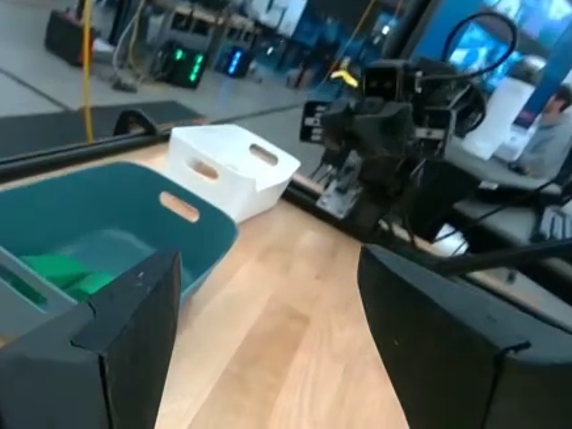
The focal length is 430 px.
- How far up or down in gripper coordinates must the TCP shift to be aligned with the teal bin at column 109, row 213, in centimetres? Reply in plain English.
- The TCP, moving up or down in gripper coordinates to center on the teal bin at column 109, row 213, needs to go 10.6 cm down.
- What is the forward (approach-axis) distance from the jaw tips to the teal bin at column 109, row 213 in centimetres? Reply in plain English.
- Ignoring sideways offset, the teal bin is ahead of the fingertips along the gripper's pointing direction by 30.0 cm.
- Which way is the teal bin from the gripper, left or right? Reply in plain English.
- To center on the teal bin, the arm must translate left.
